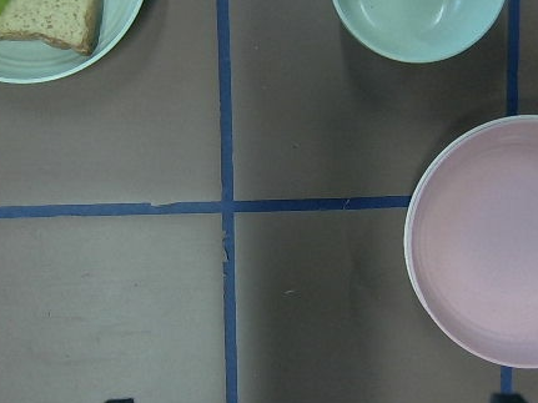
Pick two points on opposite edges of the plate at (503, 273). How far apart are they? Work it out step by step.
Physical span ≈ 20.4 cm
Edge pixels: (483, 125), (533, 367)
Span in the image = √((533 − 483)² + (367 − 125)²) = 247 px
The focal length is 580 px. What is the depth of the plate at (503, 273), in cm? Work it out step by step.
Depth = focal length × physical span / span in the image = 580 × 20.4 / 247 = 47.9 cm
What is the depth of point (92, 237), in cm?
48.5
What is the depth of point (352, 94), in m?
0.485
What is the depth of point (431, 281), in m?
0.486
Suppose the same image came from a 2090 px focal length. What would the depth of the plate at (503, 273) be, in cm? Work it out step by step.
Depth = focal length × physical span / span in the image = 2090 × 20.4 / 247 = 172.6 cm
